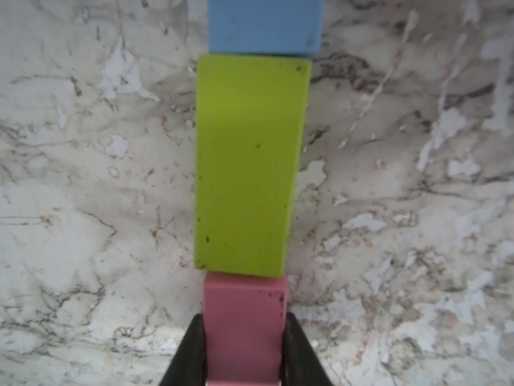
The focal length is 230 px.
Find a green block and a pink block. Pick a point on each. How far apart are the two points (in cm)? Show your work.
Green block: pixel (251, 98), depth ≈ 6.1 cm
Pink block: pixel (244, 309), depth ≈ 7.6 cm
Gap across the image ≈ 5.9 cm
Depth gap = 7.6 − 6.1 = 1.5 cm
Distance = √(gap across the image² + depth gap²) = √(5.9² + 1.5²) = 6.1 cm
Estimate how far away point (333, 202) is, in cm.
8.3
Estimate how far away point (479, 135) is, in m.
0.074
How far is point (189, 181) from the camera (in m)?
0.084
